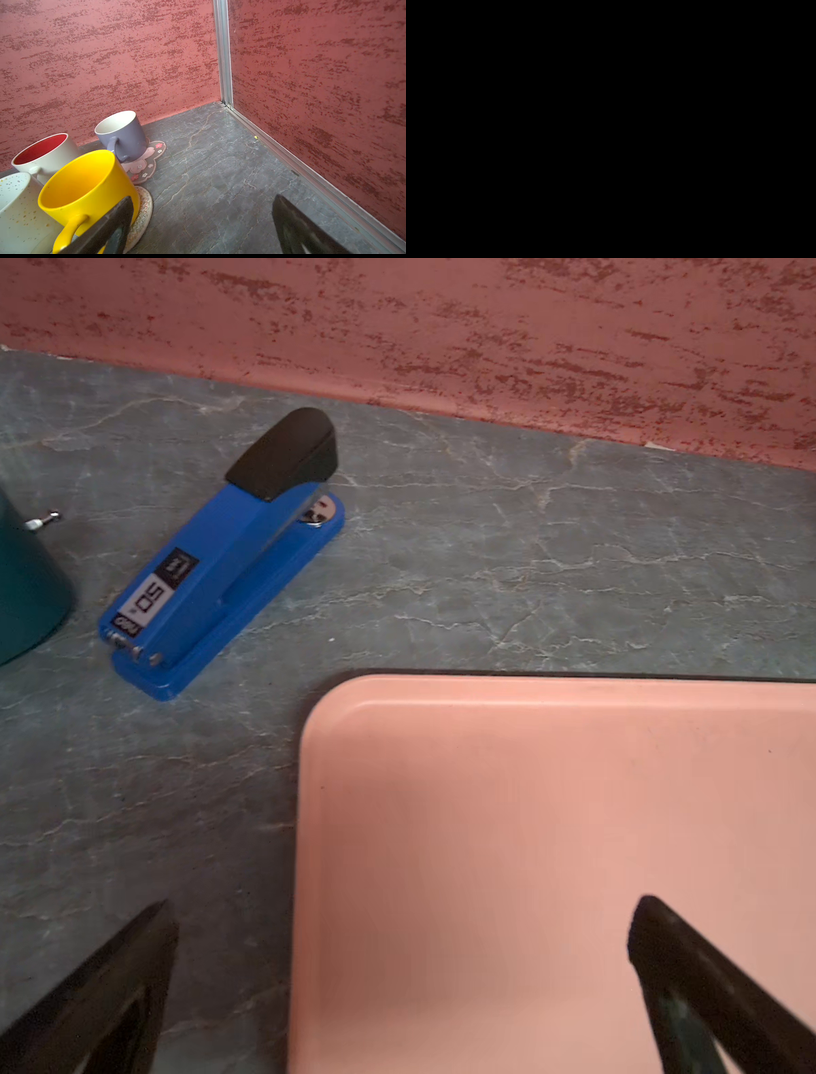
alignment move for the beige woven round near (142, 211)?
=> left by 9.0 centimeters; down by 13.3 centimeters
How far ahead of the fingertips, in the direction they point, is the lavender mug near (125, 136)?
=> 19.2 centimeters
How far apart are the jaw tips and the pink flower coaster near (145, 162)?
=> 26.3 centimeters
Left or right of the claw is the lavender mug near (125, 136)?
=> left
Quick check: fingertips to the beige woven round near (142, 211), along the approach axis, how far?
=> 8.4 centimeters
